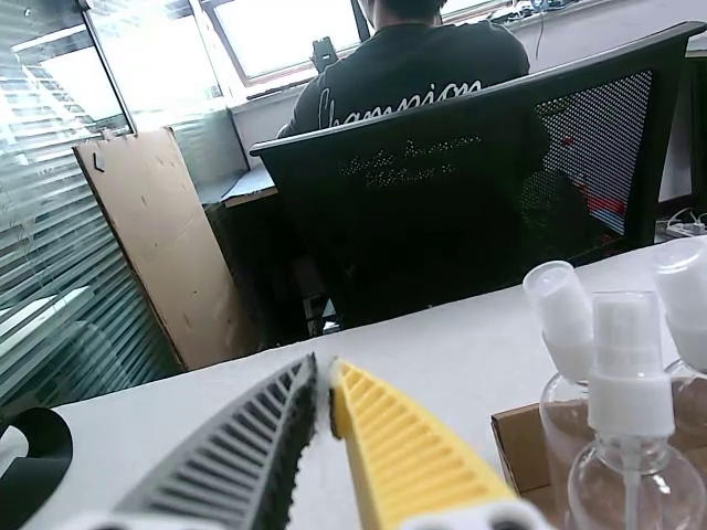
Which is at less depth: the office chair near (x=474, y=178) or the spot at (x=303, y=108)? office chair near (x=474, y=178)
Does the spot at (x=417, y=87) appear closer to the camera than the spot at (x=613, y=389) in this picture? no
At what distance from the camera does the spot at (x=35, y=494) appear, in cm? 40.2
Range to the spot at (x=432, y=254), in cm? 64.4
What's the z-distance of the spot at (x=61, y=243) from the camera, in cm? 97.0
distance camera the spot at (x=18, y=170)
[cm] 90.4
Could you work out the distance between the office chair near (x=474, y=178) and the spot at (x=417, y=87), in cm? 30.2
